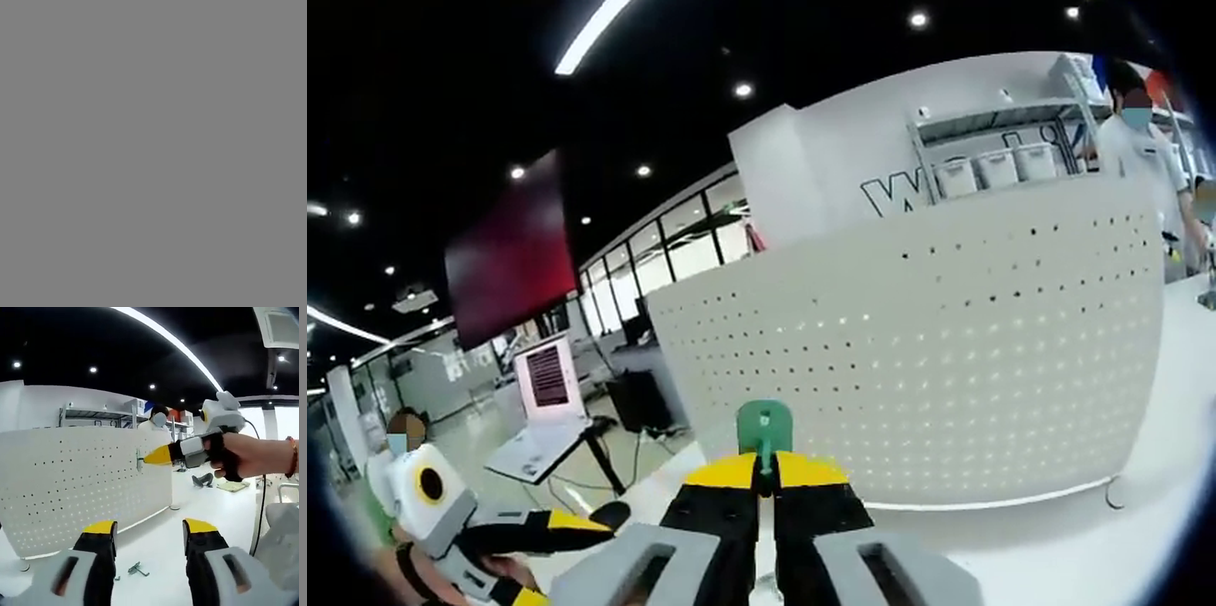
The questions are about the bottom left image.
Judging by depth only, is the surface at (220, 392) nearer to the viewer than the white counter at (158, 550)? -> yes
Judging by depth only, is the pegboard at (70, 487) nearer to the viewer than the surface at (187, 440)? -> no
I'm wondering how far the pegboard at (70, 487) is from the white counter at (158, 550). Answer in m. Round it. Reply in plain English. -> The 3D distance between the white counter at (158, 550) and the pegboard at (70, 487) comes to 0.31 metres.
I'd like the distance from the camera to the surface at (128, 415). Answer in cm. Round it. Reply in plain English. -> Looking through the camera, the surface at (128, 415) is about 281 centimetres away.
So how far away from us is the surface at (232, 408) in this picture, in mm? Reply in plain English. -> The camera is separated from the surface at (232, 408) by 183 millimetres.
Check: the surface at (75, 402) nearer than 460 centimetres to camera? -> yes
